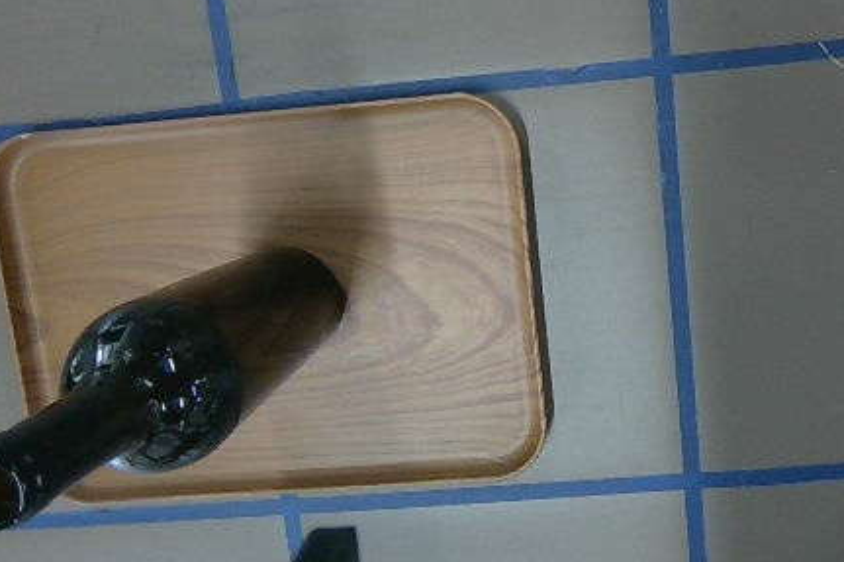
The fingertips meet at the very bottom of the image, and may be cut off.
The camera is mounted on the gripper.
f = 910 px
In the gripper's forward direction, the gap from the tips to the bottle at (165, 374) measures 192 mm.
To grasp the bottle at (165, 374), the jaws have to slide left.
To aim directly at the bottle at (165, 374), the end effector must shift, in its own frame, down.
